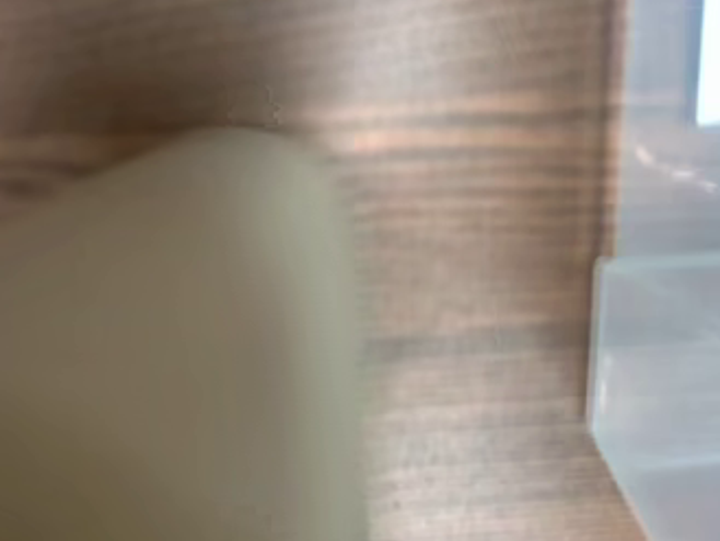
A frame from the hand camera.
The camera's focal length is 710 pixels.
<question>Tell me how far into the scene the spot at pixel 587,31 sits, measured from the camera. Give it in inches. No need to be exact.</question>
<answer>8</answer>
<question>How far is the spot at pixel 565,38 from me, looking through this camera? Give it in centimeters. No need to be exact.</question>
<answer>21</answer>
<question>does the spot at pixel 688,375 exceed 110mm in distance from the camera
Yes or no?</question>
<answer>Yes.</answer>
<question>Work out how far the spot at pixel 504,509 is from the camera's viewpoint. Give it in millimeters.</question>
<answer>252</answer>
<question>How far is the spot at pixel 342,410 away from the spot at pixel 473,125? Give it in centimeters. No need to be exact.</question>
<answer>10</answer>
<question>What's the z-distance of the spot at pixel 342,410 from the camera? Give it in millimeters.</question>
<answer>234</answer>
